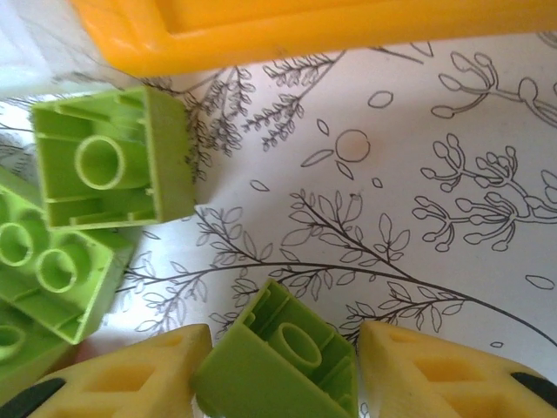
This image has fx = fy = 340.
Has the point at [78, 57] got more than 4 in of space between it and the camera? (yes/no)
no

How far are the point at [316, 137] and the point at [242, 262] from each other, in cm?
roughly 4.2 cm

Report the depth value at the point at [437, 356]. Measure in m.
roughly 0.071 m

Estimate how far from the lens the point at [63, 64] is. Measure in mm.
roughly 67 mm

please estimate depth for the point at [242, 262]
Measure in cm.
roughly 10.0 cm

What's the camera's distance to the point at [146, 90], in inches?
roughly 3.0 in

